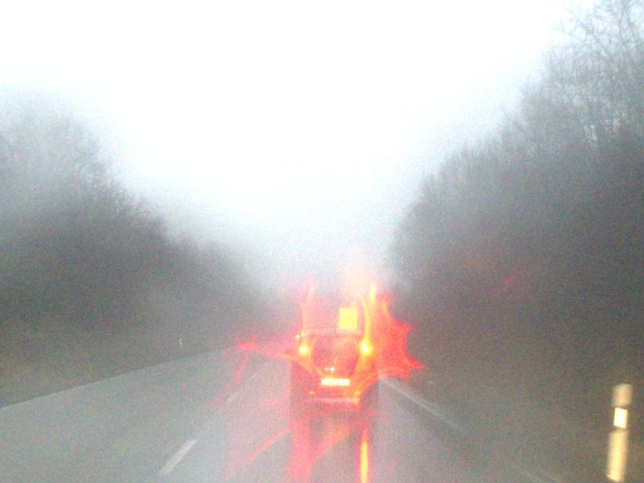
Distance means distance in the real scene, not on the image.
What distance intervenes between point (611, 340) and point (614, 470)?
1272 mm

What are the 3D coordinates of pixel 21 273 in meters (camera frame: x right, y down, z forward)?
(-11.09, 1.14, 46.66)

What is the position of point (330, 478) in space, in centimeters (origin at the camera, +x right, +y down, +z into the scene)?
(16, 409, 2266)

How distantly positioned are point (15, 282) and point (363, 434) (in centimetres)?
2670

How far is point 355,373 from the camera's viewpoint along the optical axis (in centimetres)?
2279

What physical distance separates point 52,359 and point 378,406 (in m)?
21.5

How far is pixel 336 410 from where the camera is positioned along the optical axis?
2272 centimetres

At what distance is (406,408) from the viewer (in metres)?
22.5

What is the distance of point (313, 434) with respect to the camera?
22579 millimetres

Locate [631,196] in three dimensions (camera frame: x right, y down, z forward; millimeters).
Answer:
(9180, -1277, 37612)

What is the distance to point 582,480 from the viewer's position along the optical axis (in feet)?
41.4

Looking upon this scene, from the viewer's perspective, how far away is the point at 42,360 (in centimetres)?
4019

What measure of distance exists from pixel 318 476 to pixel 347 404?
1.34 metres

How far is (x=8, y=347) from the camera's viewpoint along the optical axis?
38864 mm

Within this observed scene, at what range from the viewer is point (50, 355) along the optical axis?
4205 centimetres

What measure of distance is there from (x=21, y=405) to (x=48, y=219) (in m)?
31.2

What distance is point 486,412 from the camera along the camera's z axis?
20996mm
